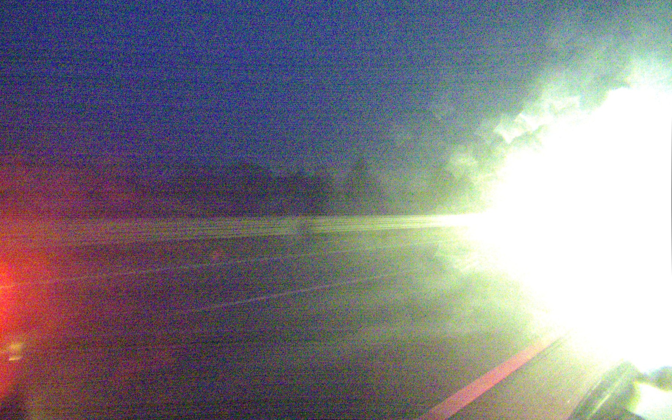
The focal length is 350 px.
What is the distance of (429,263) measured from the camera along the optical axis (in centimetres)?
932

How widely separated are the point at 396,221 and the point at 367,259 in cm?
931

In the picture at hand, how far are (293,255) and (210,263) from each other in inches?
101

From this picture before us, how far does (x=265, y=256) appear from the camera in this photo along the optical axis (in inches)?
414

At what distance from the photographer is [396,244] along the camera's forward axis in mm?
14168

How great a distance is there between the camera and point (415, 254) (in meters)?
10.9

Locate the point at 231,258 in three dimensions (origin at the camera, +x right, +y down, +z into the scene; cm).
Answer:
(-289, 145, 1001)

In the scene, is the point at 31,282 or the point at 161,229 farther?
the point at 161,229

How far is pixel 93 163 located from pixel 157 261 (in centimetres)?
759

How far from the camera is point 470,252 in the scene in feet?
37.8

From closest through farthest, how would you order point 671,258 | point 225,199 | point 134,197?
point 671,258
point 134,197
point 225,199

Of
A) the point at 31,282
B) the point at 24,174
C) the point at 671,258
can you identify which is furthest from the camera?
the point at 671,258

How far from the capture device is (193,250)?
11617mm

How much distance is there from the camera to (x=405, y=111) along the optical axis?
4.52 feet

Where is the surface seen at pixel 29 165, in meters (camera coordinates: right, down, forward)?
(-1.89, -0.25, 2.17)

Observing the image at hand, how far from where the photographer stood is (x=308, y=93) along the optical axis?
1753mm

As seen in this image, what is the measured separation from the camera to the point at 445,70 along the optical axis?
1.07m

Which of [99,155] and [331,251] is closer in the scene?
[99,155]

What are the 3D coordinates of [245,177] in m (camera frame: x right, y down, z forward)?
(-17.38, -5.60, 70.39)

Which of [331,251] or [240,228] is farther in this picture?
[240,228]

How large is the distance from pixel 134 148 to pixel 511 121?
8.82 feet

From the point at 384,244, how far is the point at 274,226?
4513mm

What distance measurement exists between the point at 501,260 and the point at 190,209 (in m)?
35.8
